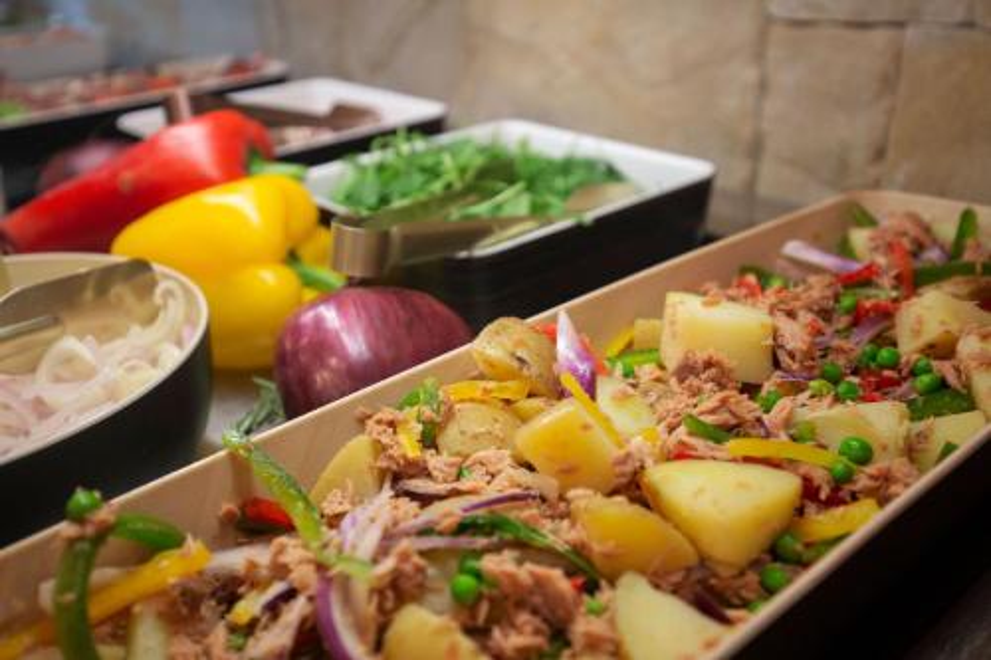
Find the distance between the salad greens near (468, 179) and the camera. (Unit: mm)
788
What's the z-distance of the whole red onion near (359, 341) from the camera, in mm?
626
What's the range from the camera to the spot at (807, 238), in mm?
716
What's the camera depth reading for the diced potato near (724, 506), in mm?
501
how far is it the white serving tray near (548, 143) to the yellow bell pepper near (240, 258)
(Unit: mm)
232
